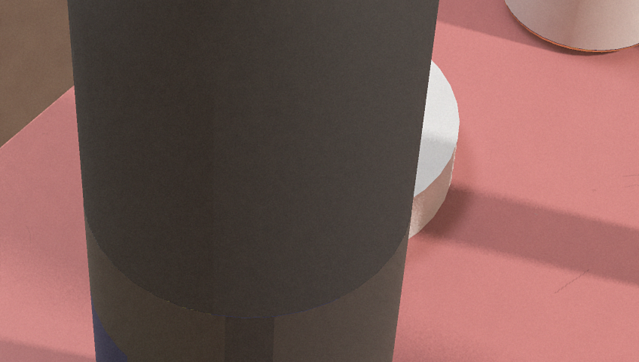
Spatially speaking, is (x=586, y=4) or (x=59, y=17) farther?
(x=59, y=17)

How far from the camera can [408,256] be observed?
65.3 centimetres

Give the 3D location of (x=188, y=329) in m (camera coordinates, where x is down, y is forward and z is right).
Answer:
(0.038, 0.442, -0.033)

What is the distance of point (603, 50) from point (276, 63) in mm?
375

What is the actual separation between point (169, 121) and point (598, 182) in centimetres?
32.8

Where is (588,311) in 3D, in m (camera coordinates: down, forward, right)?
(0.048, 0.639, 0.099)

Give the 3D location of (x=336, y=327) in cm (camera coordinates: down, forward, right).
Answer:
(3.8, 44.9, 0.4)

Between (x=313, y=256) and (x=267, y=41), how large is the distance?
0.226ft

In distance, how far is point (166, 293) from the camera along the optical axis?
1.426 ft

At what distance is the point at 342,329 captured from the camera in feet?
1.481

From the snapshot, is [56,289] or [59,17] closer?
[56,289]

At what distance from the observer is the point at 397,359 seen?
0.620m

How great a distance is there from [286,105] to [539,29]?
0.366 m

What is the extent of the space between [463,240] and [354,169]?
25.9 centimetres

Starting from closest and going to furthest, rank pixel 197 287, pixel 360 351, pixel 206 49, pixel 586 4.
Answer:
pixel 206 49 < pixel 197 287 < pixel 360 351 < pixel 586 4

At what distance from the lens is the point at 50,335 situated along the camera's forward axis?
62.0cm

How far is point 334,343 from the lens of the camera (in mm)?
454

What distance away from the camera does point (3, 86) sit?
1237 millimetres

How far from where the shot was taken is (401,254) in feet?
1.508

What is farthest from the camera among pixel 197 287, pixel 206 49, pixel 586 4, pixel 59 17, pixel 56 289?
pixel 59 17

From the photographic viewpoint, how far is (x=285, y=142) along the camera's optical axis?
0.389 meters

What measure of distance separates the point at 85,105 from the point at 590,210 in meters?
0.307
